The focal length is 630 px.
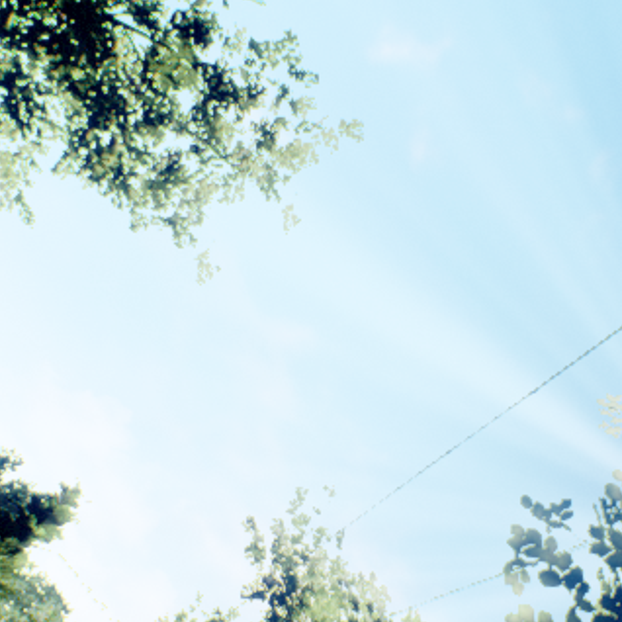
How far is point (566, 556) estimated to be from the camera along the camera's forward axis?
1880 millimetres

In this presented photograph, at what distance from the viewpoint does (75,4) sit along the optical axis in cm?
1641

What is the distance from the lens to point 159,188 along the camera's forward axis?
17.2 metres

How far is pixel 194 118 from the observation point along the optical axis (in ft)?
50.4

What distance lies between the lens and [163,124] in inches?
651

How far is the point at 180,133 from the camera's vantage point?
1533 cm
